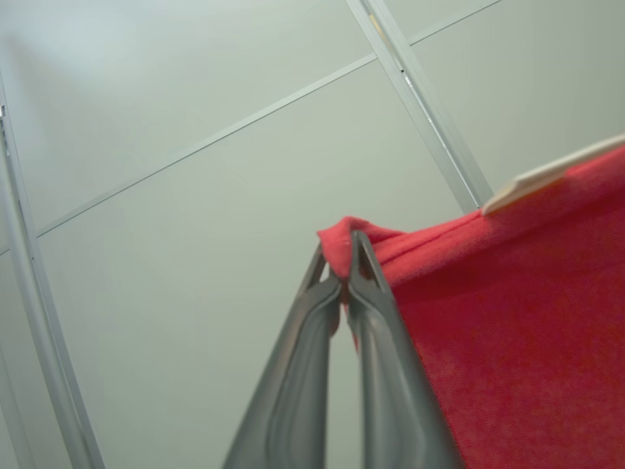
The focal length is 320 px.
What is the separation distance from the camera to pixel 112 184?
833mm

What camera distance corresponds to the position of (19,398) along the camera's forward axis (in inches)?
31.89

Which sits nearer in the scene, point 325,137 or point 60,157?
point 325,137

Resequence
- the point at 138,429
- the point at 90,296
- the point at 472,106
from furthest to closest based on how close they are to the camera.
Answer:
1. the point at 90,296
2. the point at 138,429
3. the point at 472,106

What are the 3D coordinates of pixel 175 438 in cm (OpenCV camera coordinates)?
(-30.3, 45.2, 72.0)

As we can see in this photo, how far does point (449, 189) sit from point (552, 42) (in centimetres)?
41.4

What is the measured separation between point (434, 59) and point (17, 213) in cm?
115.5

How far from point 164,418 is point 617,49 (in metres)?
1.30

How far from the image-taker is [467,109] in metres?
0.68

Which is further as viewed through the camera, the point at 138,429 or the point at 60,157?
the point at 60,157

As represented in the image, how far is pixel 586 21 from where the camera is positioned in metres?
0.64

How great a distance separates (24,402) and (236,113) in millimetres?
894

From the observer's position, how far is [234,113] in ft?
2.57

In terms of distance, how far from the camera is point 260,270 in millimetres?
730

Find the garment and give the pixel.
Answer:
[568,312]

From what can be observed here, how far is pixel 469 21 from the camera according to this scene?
693mm

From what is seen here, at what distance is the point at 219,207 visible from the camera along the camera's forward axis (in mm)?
767

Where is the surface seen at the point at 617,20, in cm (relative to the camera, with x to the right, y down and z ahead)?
(68.5, -48.2, 62.1)
